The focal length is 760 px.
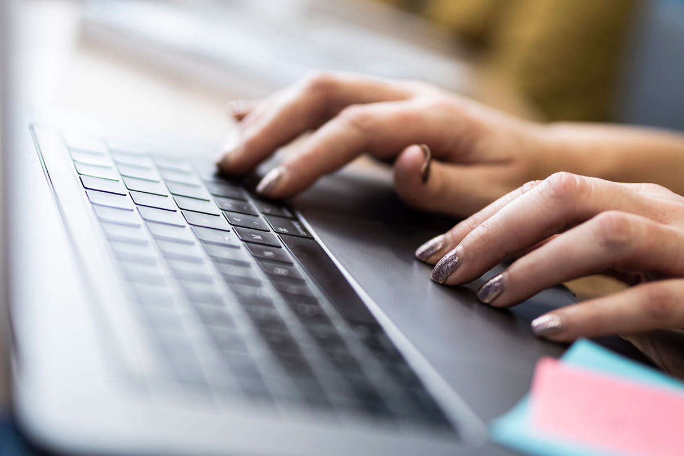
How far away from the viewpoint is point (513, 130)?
0.63 meters

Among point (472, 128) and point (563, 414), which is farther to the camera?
point (472, 128)

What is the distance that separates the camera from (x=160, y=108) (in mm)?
716

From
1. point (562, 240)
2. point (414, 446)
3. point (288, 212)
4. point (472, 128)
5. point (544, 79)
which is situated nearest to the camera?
point (414, 446)

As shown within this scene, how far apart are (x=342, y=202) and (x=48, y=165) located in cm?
20

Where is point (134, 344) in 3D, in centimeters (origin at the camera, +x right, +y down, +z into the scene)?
(-8, 4, 29)

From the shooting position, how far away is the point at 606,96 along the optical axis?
1.56 meters

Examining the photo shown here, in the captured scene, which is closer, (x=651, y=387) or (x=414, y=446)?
(x=414, y=446)

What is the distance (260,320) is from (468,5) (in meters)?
1.43

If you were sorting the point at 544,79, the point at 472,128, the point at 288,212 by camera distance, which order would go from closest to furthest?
the point at 288,212, the point at 472,128, the point at 544,79

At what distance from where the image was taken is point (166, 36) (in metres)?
0.84

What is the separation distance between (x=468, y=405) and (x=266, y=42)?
718 mm

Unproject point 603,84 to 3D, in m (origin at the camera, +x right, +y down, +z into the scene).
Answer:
(0.53, -0.29, 1.54)

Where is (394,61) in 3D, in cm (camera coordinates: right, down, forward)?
(7, -22, 100)

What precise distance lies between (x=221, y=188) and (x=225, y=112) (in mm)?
275

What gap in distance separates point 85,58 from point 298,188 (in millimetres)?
384

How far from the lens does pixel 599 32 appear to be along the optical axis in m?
1.52

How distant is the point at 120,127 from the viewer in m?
0.56

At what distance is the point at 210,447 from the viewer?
252 mm

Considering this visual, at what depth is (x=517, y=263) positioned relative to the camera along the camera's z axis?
1.35ft

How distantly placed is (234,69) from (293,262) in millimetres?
455

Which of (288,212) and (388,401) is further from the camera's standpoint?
(288,212)

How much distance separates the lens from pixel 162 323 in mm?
304
